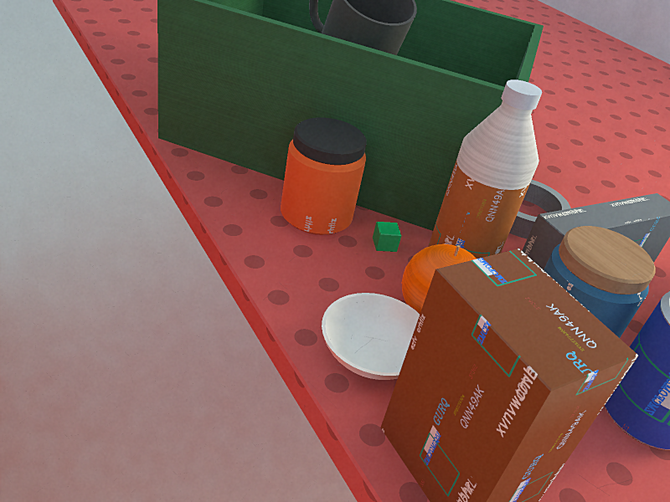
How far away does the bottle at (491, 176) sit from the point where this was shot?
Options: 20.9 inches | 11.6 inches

20.9 inches

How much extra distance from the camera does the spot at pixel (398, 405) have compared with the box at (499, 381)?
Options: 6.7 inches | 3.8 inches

3.8 inches

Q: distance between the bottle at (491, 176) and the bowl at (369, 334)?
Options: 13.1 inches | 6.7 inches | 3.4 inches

6.7 inches

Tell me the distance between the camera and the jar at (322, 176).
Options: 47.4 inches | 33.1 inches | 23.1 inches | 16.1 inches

23.1 inches

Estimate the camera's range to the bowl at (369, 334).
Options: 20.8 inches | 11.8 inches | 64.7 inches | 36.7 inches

20.8 inches

